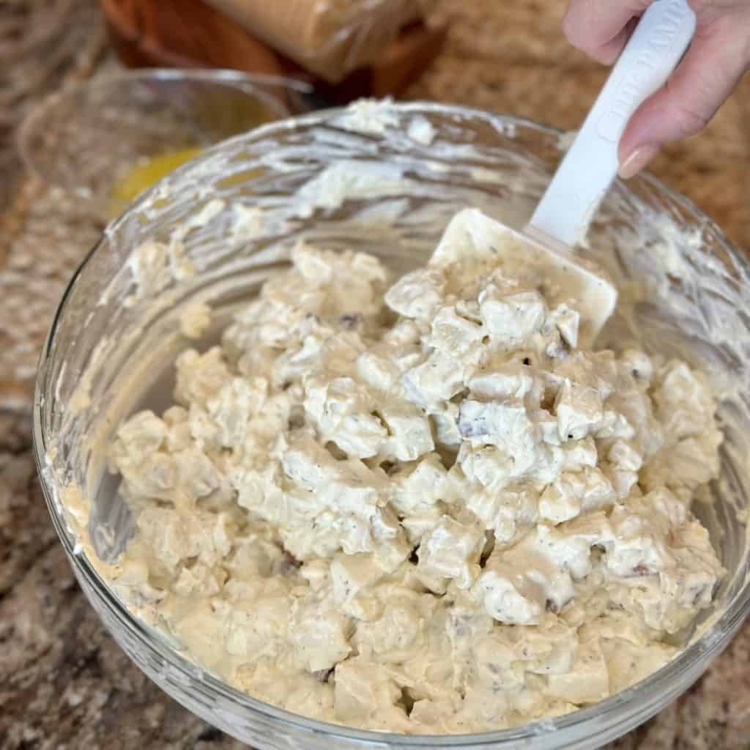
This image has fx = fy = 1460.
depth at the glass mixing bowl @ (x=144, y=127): 73.3 cm.
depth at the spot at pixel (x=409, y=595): 52.9 cm.
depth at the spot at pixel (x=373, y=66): 70.2 cm.
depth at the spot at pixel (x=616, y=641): 52.4 cm.
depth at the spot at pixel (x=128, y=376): 59.9 cm.
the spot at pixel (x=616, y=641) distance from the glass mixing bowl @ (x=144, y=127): 36.5 cm.
